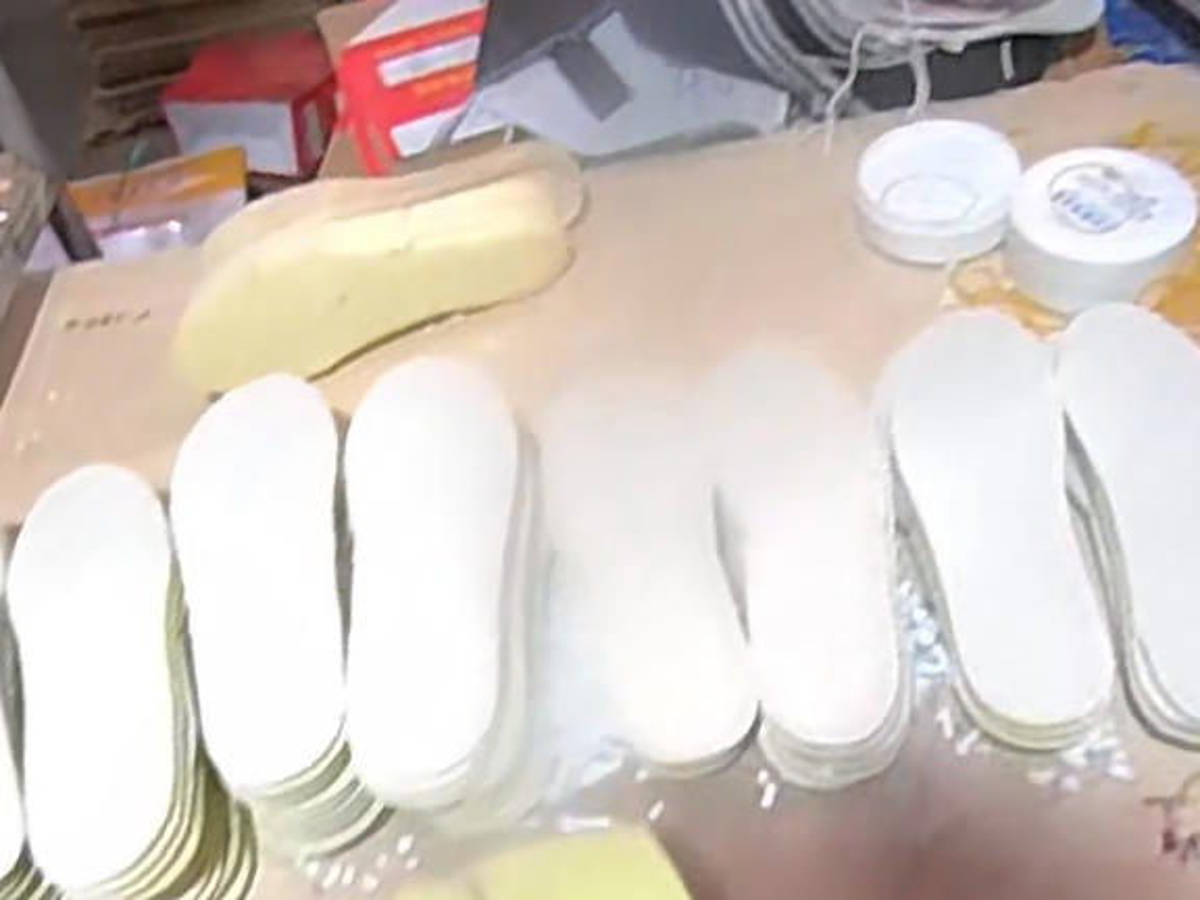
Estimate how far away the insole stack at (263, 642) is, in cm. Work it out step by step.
Endpoints: (251, 381), (306, 855)
Actual size: about 24.6 cm
Size in pixels = sqrt((306 - 251)^2 + (855 - 381)^2) = 477 px
Focal length: about 1250 px
Depth = focal length * actual size / size in pixels = 1250 * 24.6 / 477 = 64.5 cm
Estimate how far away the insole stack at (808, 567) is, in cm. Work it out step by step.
Endpoints: (782, 346), (836, 788)
Actual size: about 22.3 cm
Size in pixels = sqrt((836 - 782)^2 + (788 - 346)^2) = 445 px
Depth = focal length * actual size / size in pixels = 1250 * 22.3 / 445 = 62.6 cm
